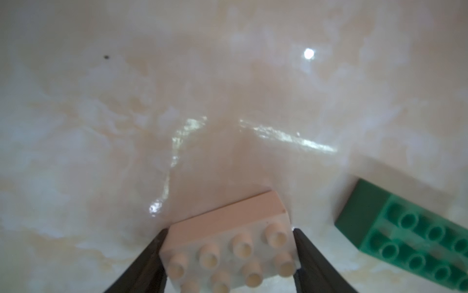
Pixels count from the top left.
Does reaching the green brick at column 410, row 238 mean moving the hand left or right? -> right
